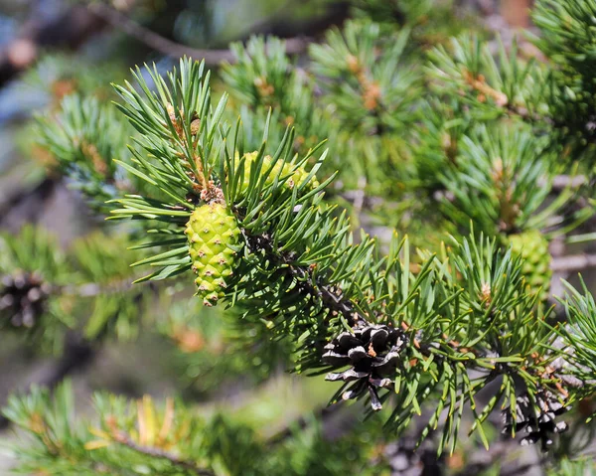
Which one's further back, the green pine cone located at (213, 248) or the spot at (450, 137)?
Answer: The spot at (450, 137).
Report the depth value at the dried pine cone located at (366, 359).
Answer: 357 millimetres.
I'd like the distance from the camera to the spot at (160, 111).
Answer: 343 millimetres.
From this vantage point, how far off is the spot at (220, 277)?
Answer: 334 millimetres.
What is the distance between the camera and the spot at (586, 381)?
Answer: 364 millimetres.
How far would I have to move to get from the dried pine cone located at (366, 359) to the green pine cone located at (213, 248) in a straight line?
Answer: 83 millimetres.
